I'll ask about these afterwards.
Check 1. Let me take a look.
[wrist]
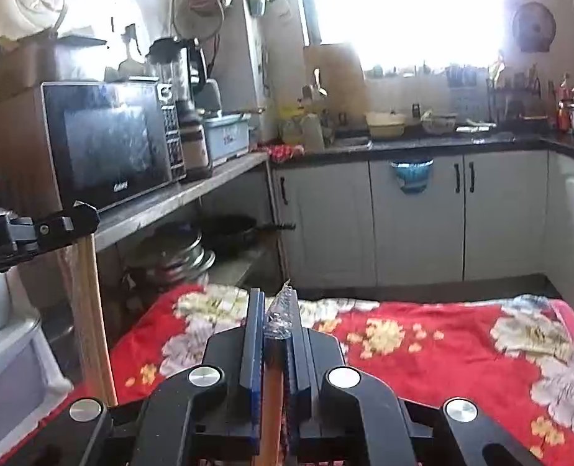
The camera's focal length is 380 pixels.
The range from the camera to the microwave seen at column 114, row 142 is 0.73 m.
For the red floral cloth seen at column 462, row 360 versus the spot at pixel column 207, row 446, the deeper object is the red floral cloth seen at column 462, row 360.
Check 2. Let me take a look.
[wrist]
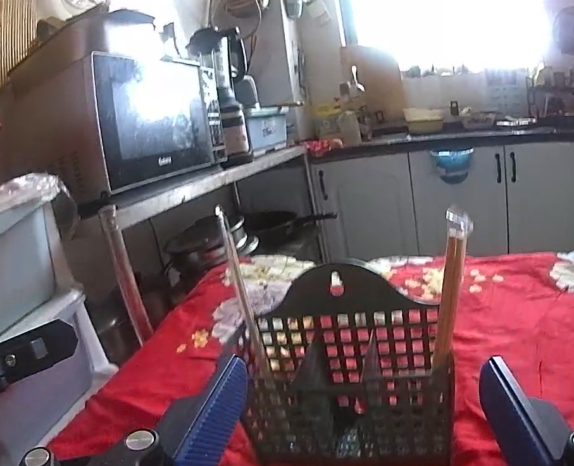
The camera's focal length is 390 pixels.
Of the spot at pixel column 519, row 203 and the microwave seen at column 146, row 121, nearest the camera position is the microwave seen at column 146, row 121.
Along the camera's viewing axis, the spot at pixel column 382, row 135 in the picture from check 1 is 1.82 m out.
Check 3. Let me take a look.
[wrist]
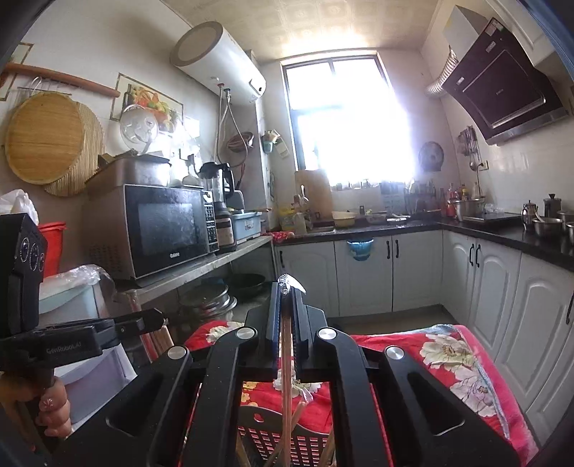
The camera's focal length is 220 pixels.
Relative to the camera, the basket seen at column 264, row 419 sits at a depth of 0.18 m.
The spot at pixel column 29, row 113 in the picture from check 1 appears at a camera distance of 0.53 m.
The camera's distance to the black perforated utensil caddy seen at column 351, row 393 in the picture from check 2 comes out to 0.25 m.
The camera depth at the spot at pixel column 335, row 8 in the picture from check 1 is 1.94 m.
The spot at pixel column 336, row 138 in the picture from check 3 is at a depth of 2.00 m.
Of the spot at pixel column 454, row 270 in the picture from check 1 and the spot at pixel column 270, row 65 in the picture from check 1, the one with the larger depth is the spot at pixel column 270, row 65 in the picture from check 1.
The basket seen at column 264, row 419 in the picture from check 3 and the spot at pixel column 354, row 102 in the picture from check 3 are 2.46 m apart.
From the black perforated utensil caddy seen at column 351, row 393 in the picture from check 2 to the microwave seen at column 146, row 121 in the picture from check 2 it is 0.67 m.
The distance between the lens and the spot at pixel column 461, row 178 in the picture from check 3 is 1.54 m.
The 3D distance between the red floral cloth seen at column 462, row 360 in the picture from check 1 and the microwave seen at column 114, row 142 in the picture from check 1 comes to 0.76 m.
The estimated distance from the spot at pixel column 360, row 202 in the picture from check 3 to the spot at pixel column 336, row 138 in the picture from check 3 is 0.68 m.
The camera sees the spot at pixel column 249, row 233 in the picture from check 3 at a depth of 1.36 m.
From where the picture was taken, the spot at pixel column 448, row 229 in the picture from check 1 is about 1.57 m away.
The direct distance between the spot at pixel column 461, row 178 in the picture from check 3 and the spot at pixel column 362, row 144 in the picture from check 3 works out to 1.06 m.
